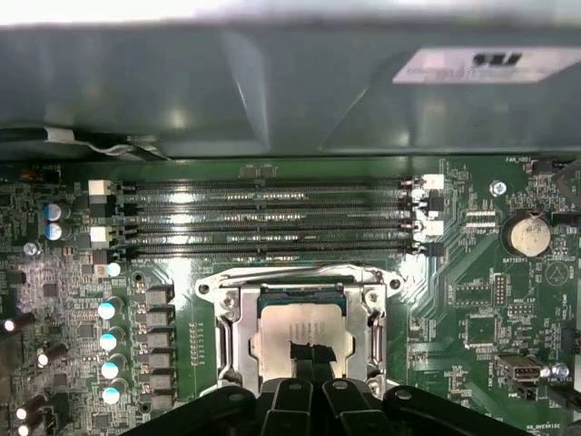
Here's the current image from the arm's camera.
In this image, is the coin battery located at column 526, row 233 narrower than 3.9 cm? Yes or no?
yes
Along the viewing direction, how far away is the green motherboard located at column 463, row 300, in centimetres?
about 18.4 cm
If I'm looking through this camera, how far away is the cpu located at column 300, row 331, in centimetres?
about 17.3 cm
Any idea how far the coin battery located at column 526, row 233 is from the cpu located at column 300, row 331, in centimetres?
about 12.2 cm
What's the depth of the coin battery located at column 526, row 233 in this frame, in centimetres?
about 17.6 cm
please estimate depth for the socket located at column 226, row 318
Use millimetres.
about 177 mm
